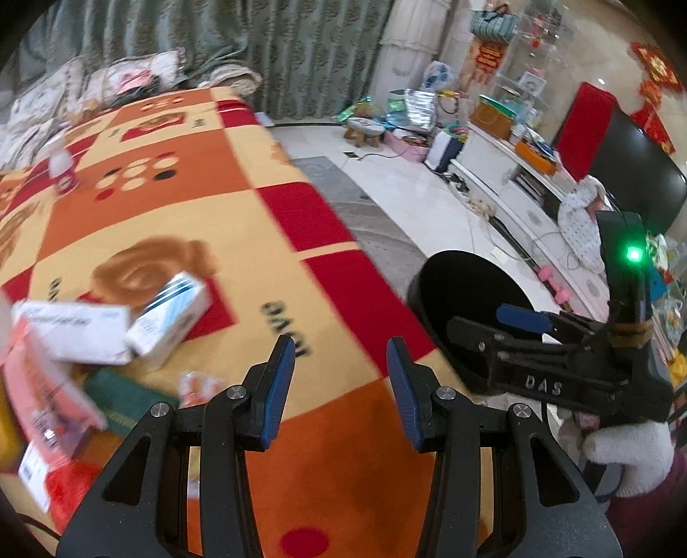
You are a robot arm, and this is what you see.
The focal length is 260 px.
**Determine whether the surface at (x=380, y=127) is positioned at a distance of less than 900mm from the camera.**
No.

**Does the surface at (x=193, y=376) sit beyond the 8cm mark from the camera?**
Yes.

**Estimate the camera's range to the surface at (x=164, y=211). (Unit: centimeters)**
About 25.9cm.

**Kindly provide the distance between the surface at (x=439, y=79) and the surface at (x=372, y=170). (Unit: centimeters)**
Just about 105.2cm.

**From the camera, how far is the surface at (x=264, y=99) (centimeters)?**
It's 161.5cm away.

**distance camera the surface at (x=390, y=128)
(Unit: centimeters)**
Roughly 172.9cm from the viewpoint.

